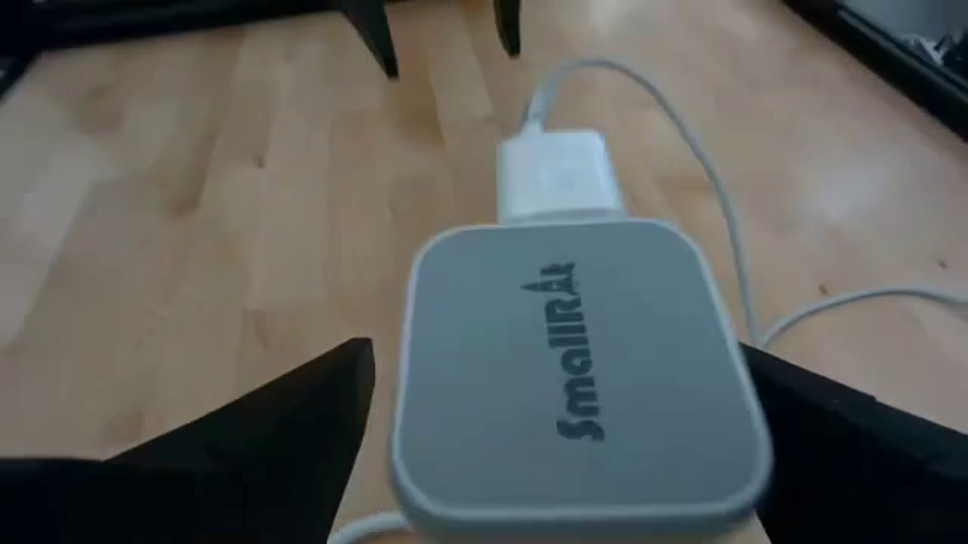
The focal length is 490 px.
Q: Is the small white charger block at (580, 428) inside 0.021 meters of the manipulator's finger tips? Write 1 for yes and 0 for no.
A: 0
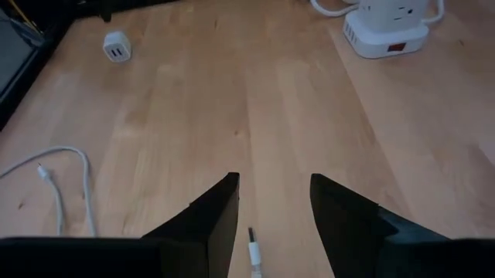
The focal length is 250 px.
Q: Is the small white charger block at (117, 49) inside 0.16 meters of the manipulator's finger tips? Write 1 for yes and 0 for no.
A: 0
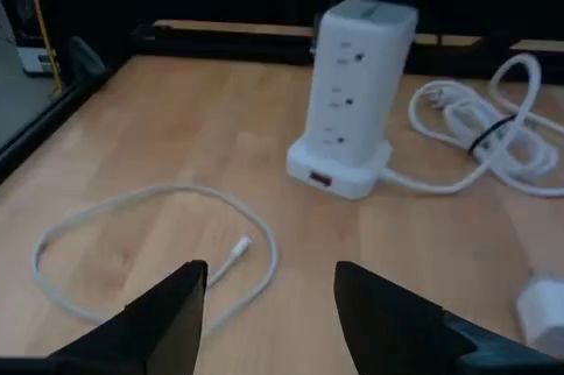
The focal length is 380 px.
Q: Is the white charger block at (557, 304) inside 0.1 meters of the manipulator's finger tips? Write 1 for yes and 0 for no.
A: 0
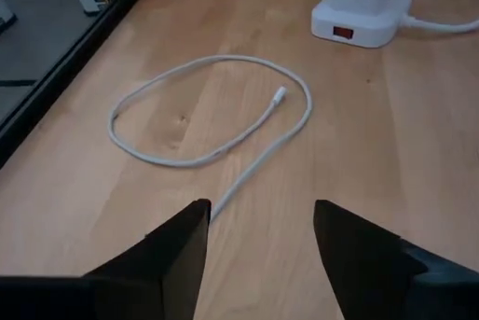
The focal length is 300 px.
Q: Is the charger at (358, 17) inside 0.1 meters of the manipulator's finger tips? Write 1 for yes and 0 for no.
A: 0
